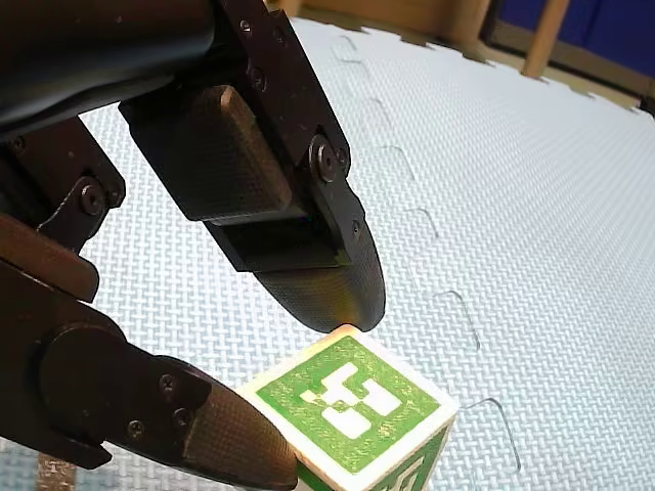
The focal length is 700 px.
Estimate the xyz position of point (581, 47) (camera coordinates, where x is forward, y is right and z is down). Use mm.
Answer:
(2507, 1219, -956)

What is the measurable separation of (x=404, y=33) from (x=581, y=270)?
227.9 centimetres

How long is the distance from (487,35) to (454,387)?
2.534 meters

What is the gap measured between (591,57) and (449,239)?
2.668m

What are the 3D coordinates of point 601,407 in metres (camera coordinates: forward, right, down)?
(0.246, 0.123, 0.052)

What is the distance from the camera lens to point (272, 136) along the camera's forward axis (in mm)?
112

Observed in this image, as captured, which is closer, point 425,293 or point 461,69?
point 425,293

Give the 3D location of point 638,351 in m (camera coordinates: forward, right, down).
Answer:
(0.278, 0.159, 0.034)

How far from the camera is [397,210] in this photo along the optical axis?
1.036 feet

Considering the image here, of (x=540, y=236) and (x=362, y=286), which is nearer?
(x=362, y=286)

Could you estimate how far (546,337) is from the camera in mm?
271

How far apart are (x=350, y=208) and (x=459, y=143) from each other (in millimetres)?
270

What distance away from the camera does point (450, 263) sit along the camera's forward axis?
0.964 feet

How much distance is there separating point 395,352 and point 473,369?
0.101ft

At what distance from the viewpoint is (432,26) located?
239.1 centimetres

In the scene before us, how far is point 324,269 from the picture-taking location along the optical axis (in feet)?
0.476

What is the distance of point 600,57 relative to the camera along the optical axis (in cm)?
252.4

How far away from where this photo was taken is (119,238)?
26.1cm

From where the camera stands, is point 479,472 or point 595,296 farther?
point 595,296

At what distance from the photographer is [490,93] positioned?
18.41 inches

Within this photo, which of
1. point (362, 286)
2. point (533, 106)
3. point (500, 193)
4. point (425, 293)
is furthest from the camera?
point (533, 106)

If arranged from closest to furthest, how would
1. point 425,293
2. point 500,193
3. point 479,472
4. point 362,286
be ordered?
point 362,286 < point 479,472 < point 425,293 < point 500,193

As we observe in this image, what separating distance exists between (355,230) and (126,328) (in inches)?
4.51
